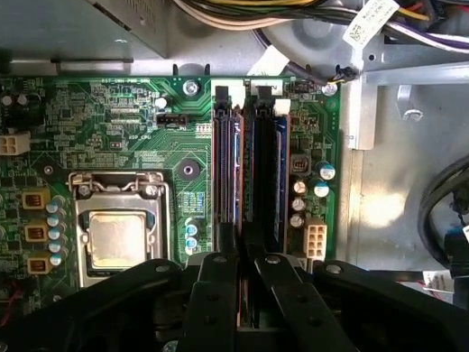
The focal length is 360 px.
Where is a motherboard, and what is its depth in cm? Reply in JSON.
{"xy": [63, 180], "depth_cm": 19.1}
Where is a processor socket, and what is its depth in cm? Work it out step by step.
Position in the image: (122, 207)
Edge pixels: (77, 230), (168, 221)
Span in the image = sqrt((168 - 77)**2 + (230 - 221)**2) = 91 px
Actual span ~ 4.9 cm
Distance = focal length * actual span / span in the image = 360 * 4.9 / 91 = 19.4 cm
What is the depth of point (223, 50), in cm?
19.1
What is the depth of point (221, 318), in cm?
8.1
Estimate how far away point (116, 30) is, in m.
0.098
